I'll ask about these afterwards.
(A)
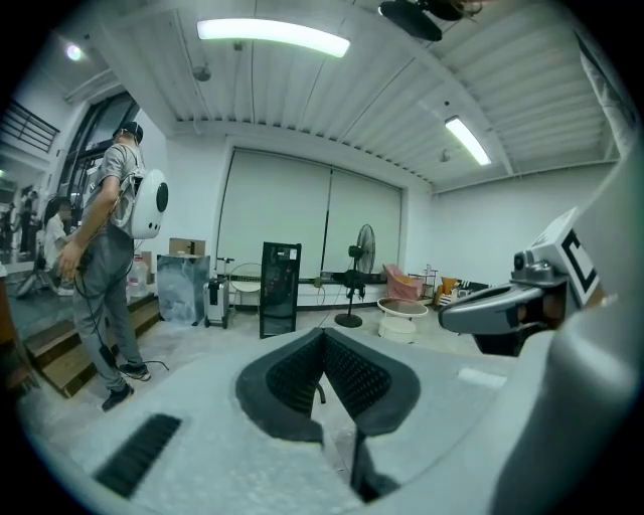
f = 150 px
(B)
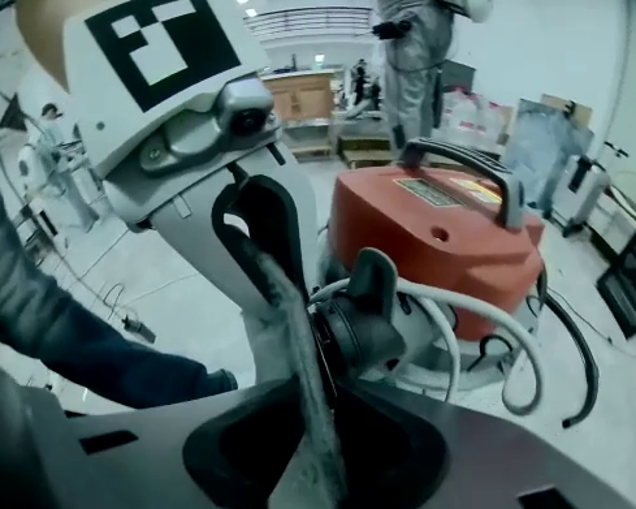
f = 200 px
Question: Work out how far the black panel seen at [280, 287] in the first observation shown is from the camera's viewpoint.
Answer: About 1.53 meters

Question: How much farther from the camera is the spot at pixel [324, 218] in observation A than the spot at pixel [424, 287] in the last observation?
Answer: 2.63 meters

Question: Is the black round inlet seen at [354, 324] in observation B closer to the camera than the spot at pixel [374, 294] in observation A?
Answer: Yes

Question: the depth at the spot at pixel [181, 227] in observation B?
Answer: About 0.09 meters

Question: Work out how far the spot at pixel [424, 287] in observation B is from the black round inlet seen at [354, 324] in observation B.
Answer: About 0.05 meters

